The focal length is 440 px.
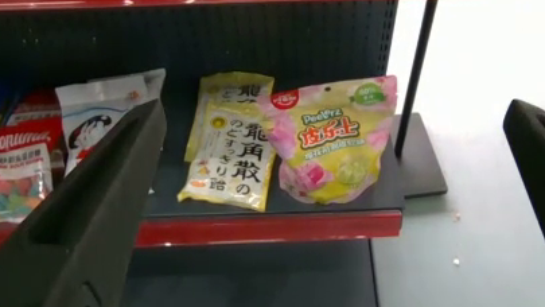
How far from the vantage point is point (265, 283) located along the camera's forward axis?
1039 millimetres

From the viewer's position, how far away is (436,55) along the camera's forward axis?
159.3cm

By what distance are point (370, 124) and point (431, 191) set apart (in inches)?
31.54

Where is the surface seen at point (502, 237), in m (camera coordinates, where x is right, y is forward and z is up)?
(0.630, 1.186, -0.231)

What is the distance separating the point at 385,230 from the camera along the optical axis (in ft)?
2.209

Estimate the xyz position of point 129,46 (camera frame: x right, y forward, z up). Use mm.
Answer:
(-258, 807, 194)

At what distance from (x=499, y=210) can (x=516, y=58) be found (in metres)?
0.661

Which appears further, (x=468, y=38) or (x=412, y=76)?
(x=468, y=38)

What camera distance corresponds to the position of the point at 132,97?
0.753 metres

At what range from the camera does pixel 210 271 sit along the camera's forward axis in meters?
1.064

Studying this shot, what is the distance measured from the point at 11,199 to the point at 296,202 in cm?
43.5

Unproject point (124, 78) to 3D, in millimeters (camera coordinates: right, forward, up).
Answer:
(-248, 751, 126)

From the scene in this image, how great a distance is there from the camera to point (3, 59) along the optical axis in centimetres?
83.4

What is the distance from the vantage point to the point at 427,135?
139.0cm

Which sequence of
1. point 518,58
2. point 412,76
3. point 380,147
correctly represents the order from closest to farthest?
point 380,147 < point 412,76 < point 518,58

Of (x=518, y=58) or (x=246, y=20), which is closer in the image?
(x=246, y=20)

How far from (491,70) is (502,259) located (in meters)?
0.721

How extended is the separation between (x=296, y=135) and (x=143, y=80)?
0.326m

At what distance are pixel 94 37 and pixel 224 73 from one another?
0.773 feet

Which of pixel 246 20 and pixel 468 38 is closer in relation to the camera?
pixel 246 20

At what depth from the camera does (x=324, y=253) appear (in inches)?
42.28

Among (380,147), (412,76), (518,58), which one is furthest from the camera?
(518,58)

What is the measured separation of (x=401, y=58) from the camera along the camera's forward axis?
5.114 ft
